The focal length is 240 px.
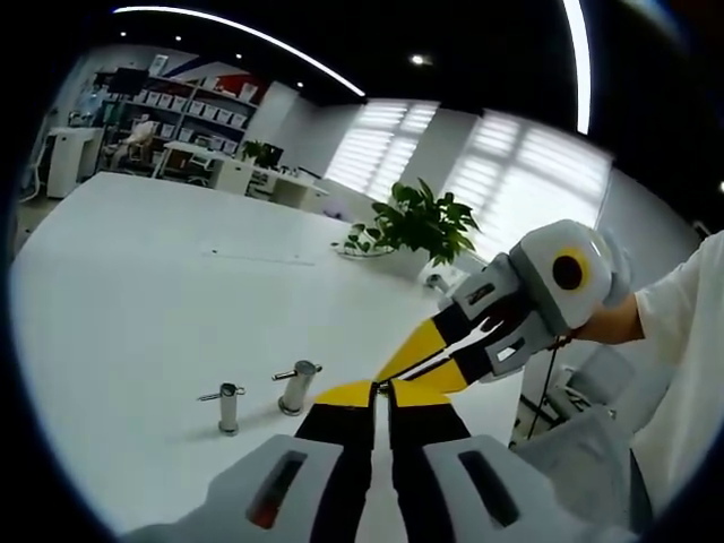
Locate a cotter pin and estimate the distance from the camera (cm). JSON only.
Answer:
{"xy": [212, 397], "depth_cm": 12.1}

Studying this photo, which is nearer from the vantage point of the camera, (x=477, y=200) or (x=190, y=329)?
(x=190, y=329)

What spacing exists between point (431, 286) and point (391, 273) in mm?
198

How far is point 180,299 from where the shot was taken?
24.1 centimetres

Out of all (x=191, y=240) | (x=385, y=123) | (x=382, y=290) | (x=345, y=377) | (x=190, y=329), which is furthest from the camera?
(x=385, y=123)

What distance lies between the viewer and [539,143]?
1.931 metres

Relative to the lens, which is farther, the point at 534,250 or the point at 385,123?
the point at 385,123

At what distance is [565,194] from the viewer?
1793mm

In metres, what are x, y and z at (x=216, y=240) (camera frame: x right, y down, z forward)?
(-0.356, -0.079, 0.435)

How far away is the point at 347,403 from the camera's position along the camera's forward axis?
0.087 m

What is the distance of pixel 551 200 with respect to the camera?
1.895 metres

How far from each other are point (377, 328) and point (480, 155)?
2.727 meters

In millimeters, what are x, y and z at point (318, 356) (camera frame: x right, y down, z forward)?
(-81, 108, 302)

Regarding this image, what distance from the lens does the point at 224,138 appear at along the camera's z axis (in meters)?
3.416

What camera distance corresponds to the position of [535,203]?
200.3 cm

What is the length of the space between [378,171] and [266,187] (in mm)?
2090

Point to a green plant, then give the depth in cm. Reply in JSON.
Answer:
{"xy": [420, 226], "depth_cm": 81.5}

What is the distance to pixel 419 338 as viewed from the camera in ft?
0.446

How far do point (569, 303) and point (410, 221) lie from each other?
2.400 ft
